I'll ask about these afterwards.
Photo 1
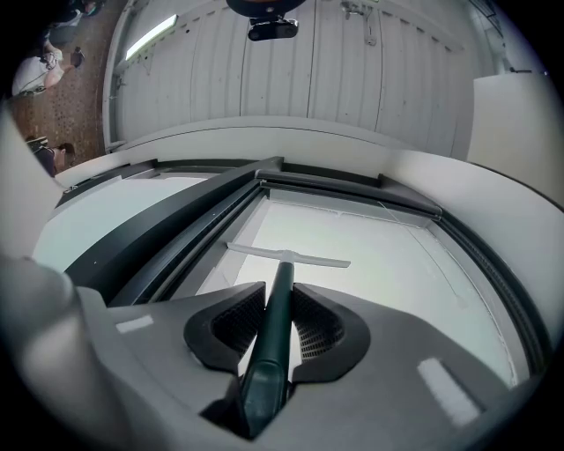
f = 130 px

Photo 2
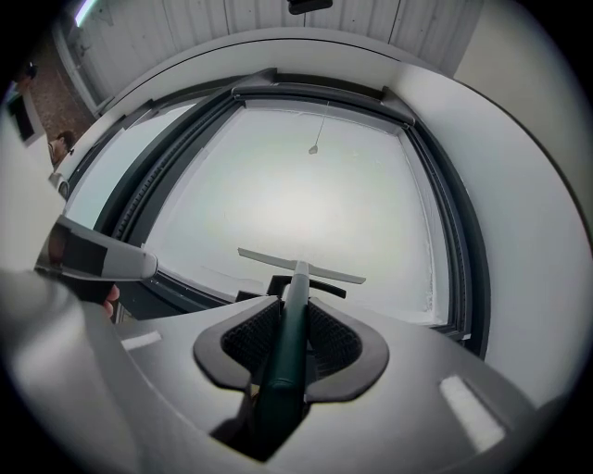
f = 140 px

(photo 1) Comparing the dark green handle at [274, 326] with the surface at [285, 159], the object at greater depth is the surface at [285, 159].
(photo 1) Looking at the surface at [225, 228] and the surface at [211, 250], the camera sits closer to the surface at [211, 250].
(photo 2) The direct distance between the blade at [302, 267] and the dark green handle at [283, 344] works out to 9.4 cm.
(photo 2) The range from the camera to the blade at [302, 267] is 16.3 cm.
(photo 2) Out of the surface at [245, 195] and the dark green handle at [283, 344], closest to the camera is the dark green handle at [283, 344].
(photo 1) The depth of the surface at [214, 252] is 21.0 cm.
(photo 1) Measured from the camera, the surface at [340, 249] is 29.9 cm away.
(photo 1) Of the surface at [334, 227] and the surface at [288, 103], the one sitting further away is the surface at [288, 103].
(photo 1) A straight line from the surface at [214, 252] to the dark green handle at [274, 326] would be 17.1 cm long.
